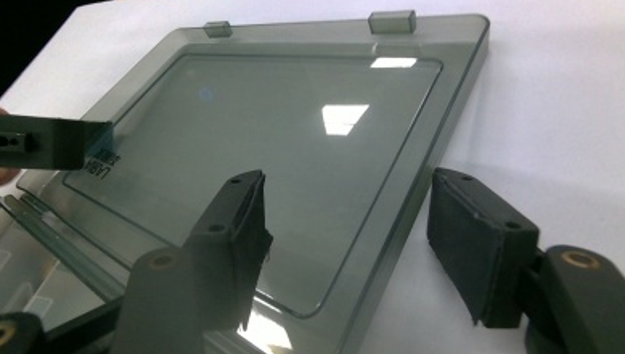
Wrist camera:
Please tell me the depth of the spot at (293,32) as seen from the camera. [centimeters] 19.1
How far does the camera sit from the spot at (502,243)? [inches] 2.5
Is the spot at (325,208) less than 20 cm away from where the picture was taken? Yes.
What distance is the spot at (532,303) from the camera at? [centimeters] 6.4
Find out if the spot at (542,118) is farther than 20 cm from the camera No.
